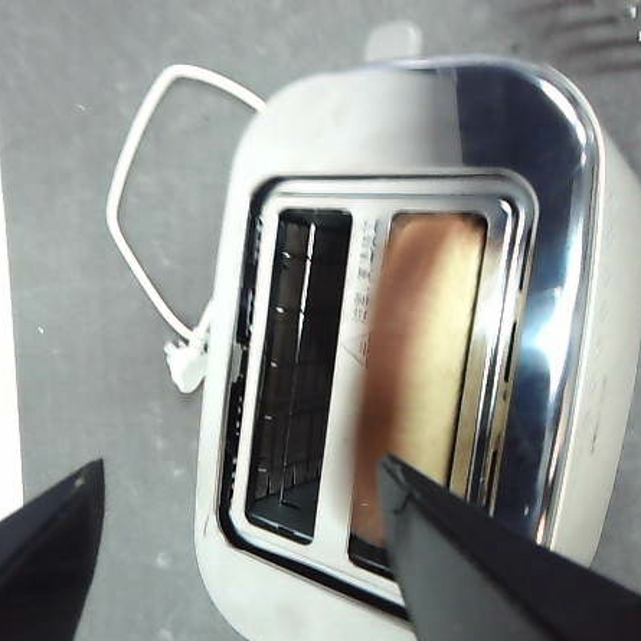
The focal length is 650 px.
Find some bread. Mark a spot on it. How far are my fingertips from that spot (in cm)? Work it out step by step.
Where the fingertips would meet: pixel (242, 478), depth ≈ 13.3 cm
Bread: pixel (419, 337), depth ≈ 24.0 cm
Forward = object depth - fingertip depth = 24.0 - 13.3 = 10.7 cm
Right of the fingertips ≈ 6.5 cm
Down from the fingertips ≈ -3.0 cm
Total distance = √(forward² + right² + down²) = √(10.7² + 6.5² + (-3.0)²) = 12.9 cm
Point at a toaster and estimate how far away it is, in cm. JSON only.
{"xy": [268, 618], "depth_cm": 28.4}
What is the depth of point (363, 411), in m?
0.255
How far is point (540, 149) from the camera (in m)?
0.215
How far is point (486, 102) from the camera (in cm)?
22.4
